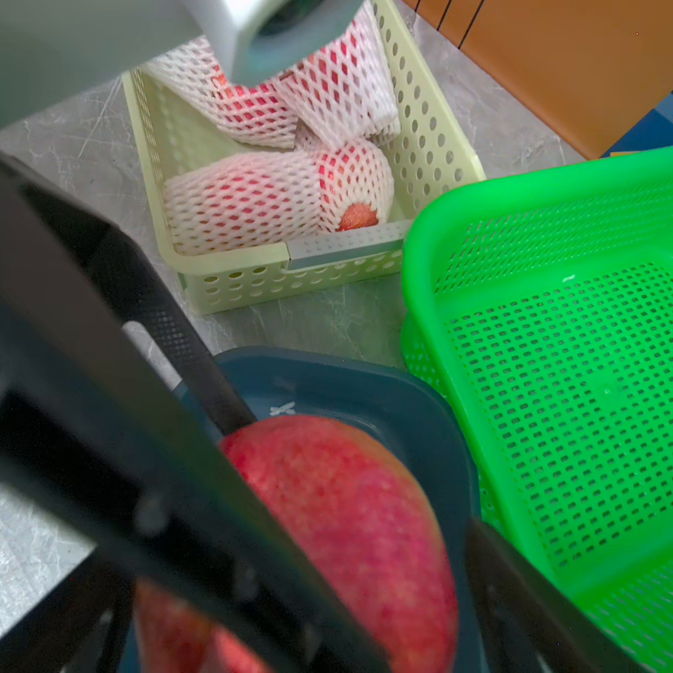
1. Imagine arms parked at each side of the frame. Which arm, right or left, would need to stretch more to reach the pale yellow basket at column 452, row 169?
(A) right
(B) left
B
2. Is the horizontal gap from the pale yellow basket at column 452, row 169 to the right edge bigger than half the image width?
(A) yes
(B) no
B
